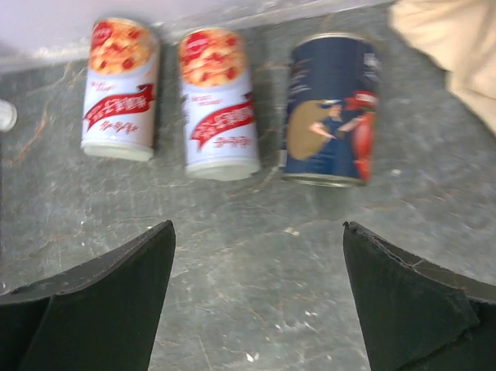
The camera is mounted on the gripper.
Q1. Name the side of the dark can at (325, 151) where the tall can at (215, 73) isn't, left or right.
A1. right

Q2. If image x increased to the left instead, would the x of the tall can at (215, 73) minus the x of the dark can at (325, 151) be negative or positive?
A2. positive

